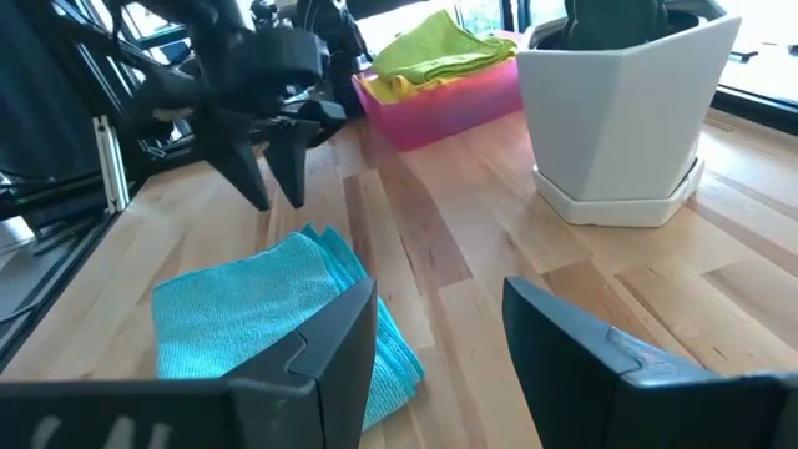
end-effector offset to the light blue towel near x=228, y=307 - left 0.155 m; down 0.121 m; forward 0.188 m
